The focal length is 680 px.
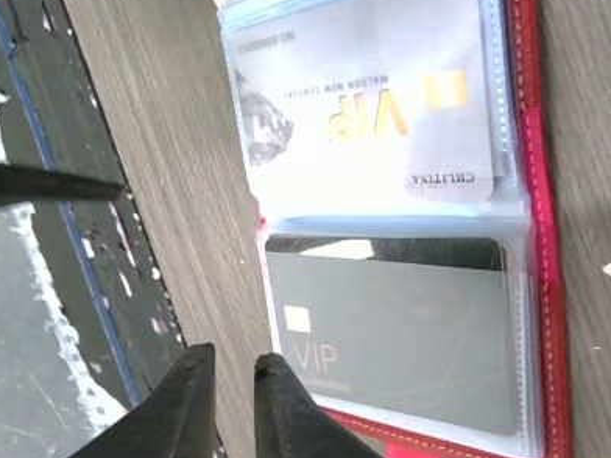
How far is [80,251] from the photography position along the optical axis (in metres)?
0.340

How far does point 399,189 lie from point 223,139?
83mm

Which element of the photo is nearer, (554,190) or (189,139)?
(554,190)

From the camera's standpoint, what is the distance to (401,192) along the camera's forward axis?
189 millimetres

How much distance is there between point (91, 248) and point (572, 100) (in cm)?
24.7

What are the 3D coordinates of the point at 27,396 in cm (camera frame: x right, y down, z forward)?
(-19.4, 11.6, 44.7)

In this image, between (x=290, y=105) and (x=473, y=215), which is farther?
(x=290, y=105)

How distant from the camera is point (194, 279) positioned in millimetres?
282

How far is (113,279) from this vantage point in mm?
331

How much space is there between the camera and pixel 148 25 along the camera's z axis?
26.0 cm

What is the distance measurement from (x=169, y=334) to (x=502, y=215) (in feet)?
0.598

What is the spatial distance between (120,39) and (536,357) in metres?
0.201

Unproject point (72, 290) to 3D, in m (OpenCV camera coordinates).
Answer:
(-0.127, 0.033, 0.355)

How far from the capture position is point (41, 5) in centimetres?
31.1

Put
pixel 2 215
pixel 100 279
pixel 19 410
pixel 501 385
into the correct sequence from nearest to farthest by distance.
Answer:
1. pixel 501 385
2. pixel 100 279
3. pixel 2 215
4. pixel 19 410

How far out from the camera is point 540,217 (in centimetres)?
17.0

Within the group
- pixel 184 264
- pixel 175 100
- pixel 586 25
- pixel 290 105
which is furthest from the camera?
pixel 184 264

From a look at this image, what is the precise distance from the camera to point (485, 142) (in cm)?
16.9

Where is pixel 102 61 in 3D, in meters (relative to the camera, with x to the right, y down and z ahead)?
(-0.087, -0.071, 0.288)

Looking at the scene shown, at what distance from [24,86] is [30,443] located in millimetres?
272

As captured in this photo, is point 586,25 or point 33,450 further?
point 33,450

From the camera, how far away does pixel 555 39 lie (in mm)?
161

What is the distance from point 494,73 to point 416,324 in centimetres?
7.1
